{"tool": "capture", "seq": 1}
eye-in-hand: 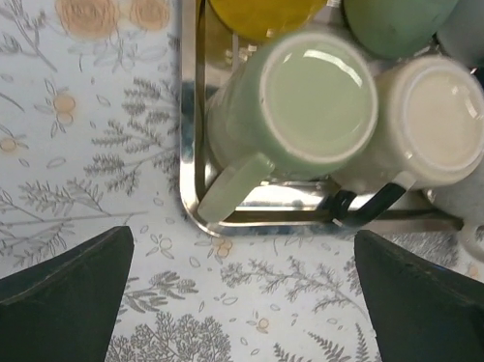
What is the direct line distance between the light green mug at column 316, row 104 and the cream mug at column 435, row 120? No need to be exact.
86 millimeters
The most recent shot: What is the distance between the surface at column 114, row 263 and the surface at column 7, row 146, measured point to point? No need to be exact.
154 millimeters
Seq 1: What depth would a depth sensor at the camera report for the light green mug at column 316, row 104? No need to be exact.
204 millimeters
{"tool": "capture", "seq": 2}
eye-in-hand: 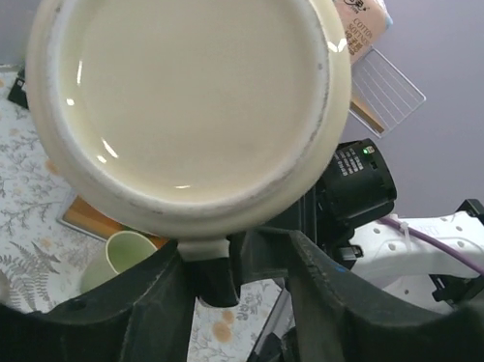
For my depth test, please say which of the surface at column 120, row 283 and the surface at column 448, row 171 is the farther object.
the surface at column 448, row 171
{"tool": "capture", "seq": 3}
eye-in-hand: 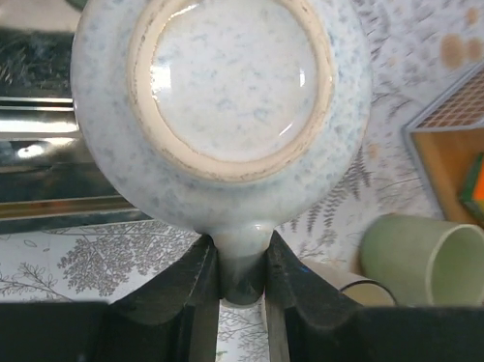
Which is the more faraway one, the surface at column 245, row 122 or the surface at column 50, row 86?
the surface at column 50, row 86
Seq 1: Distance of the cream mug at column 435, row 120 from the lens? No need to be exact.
234 millimeters
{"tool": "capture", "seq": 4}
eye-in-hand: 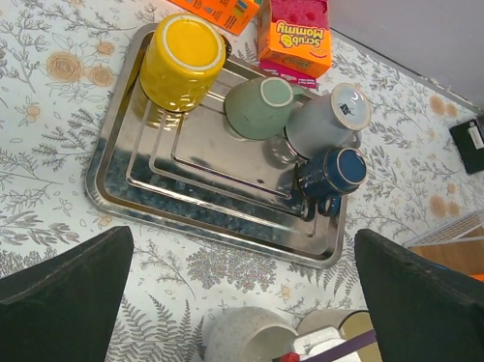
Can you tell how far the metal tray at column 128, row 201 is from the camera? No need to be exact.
434 millimeters
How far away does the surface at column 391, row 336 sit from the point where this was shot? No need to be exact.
111 millimeters
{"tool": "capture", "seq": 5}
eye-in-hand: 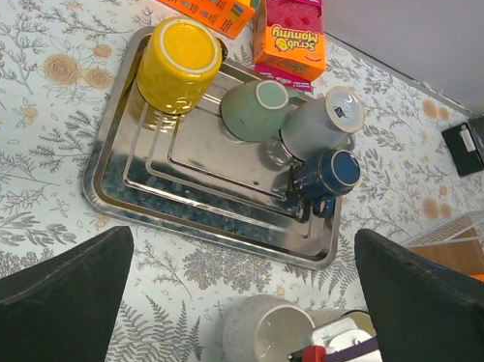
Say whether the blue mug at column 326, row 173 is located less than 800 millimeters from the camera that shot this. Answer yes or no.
yes
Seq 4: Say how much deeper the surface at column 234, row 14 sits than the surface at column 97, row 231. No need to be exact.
106 millimeters
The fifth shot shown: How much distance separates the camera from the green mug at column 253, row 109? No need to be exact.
489 millimeters
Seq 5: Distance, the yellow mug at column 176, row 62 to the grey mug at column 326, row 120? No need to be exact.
204 millimeters
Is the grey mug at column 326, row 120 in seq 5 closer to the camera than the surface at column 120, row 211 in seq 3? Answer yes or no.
no
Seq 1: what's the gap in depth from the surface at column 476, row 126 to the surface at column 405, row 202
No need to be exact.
81 millimeters
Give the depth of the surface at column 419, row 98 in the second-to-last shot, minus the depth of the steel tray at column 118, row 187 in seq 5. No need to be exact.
262 millimeters
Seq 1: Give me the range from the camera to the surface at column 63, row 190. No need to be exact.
244 millimeters
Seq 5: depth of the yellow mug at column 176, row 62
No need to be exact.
418 millimeters
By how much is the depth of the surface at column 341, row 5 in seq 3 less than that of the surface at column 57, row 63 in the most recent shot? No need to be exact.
342 millimeters
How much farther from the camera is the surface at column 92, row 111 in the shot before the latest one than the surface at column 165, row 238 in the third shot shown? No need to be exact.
141 millimeters
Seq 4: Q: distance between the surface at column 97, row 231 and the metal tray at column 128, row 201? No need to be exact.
47 millimeters
